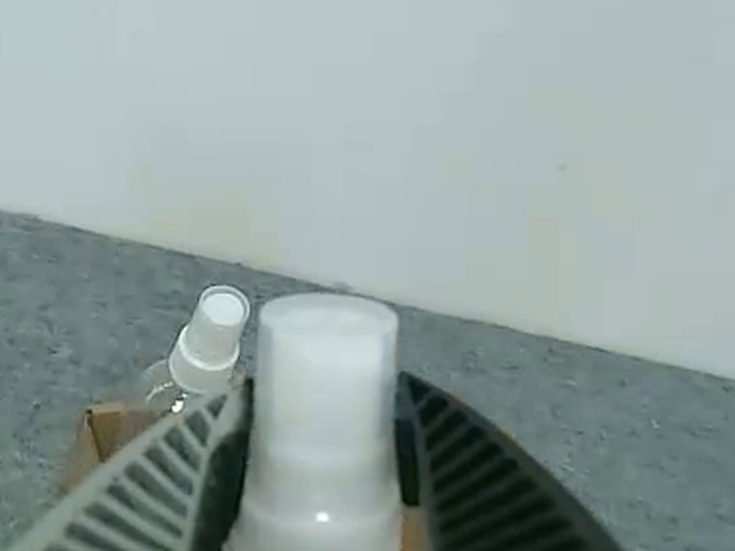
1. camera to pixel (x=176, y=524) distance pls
9.9 cm
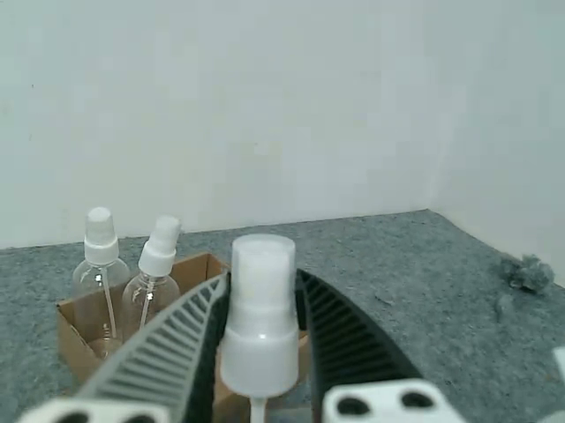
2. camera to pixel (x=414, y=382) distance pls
7.8 cm
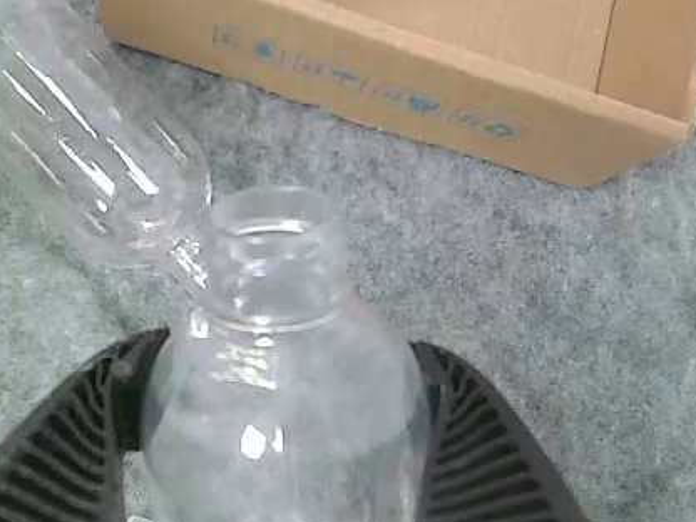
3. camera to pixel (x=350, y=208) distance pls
22.8 cm
